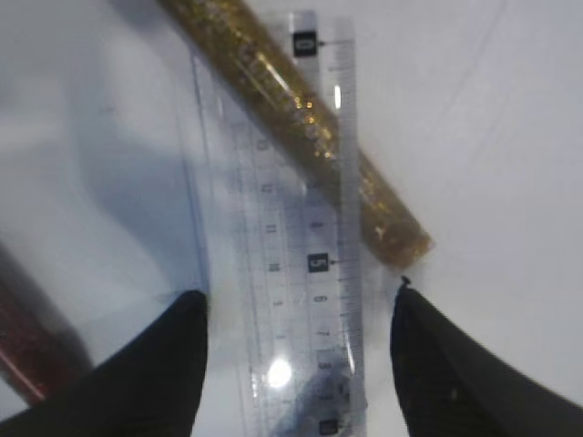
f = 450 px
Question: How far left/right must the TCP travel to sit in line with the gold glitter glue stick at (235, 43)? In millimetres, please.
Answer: left: 13 mm

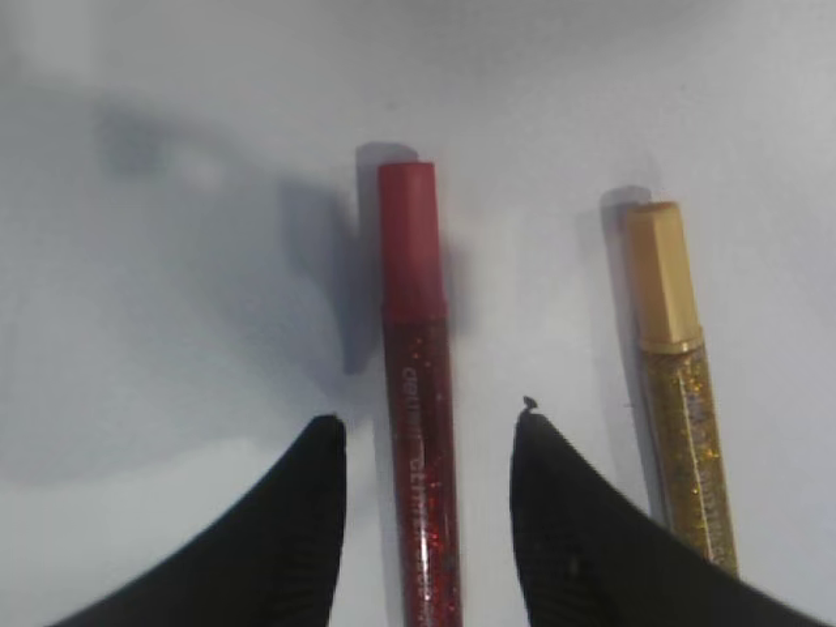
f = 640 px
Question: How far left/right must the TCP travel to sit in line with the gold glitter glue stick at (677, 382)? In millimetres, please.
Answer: right: 55 mm

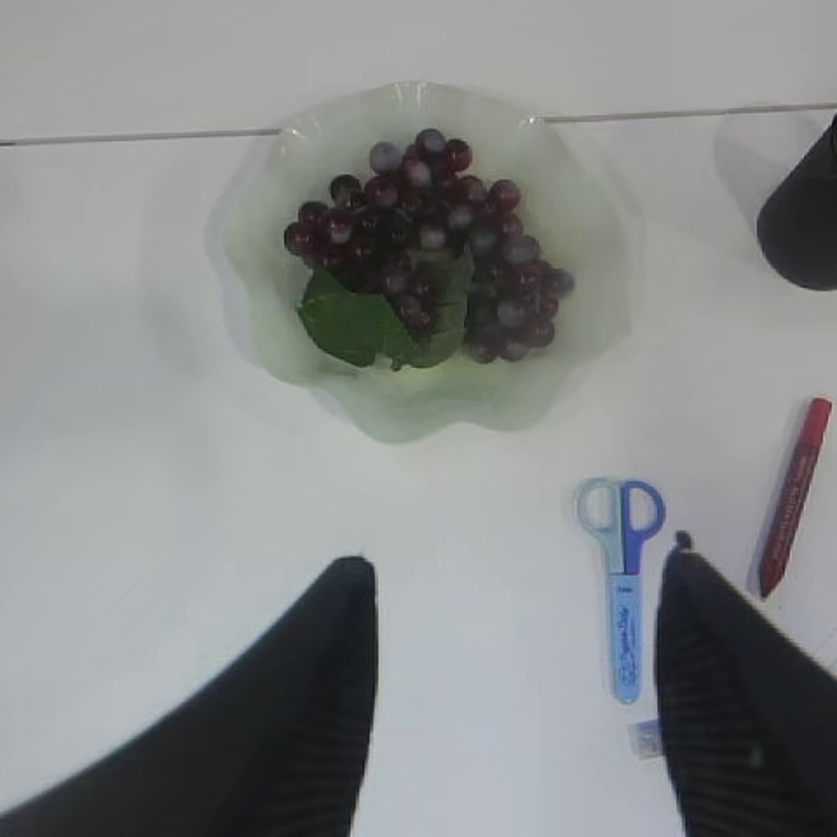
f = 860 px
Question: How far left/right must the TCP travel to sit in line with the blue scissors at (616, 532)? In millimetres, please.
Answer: right: 61 mm

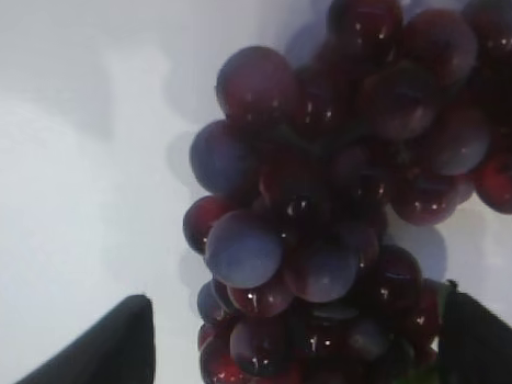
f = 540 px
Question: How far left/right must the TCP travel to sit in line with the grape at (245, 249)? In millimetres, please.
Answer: left: 12 mm

